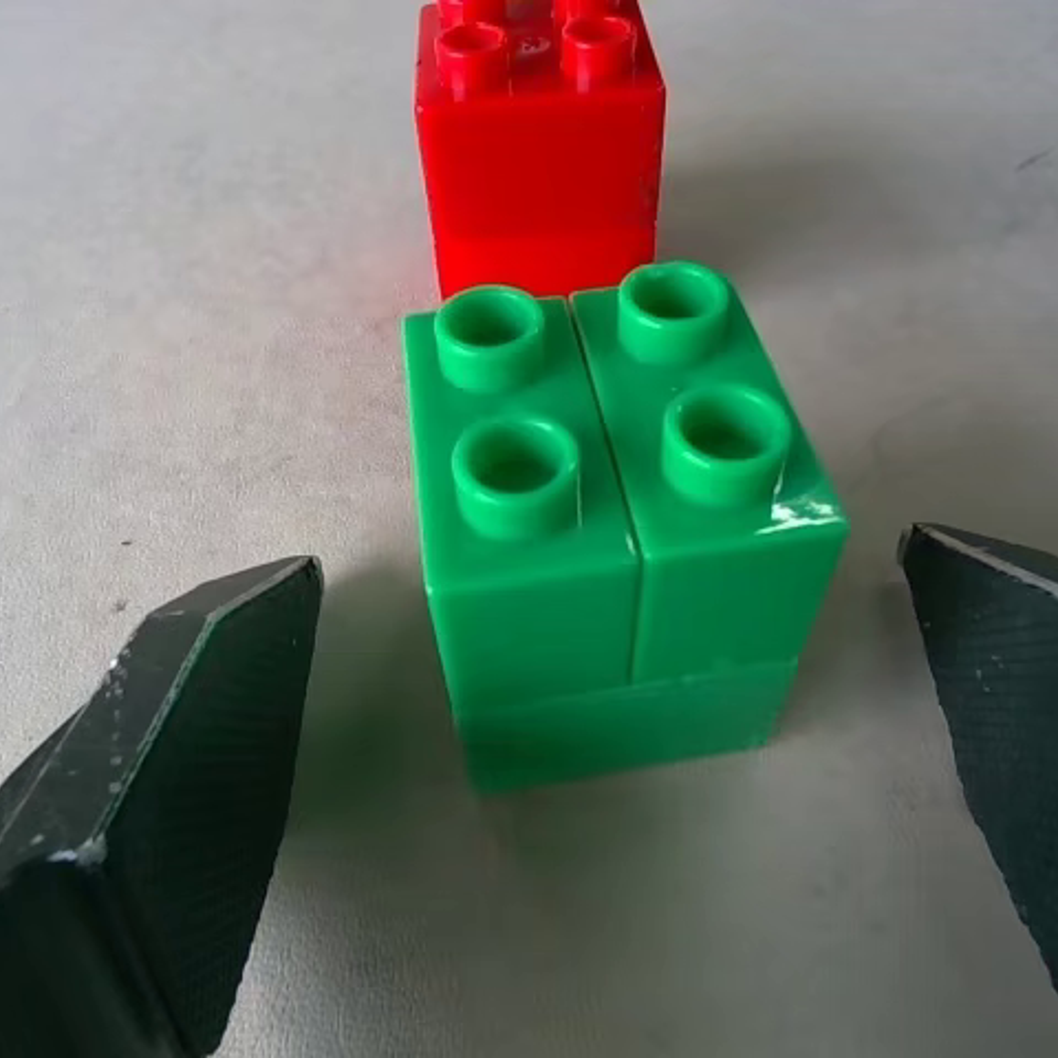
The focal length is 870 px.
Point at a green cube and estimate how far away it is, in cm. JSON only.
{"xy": [732, 501], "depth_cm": 6.9}
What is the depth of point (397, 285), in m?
0.140
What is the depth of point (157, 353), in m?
0.133
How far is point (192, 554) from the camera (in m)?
0.110
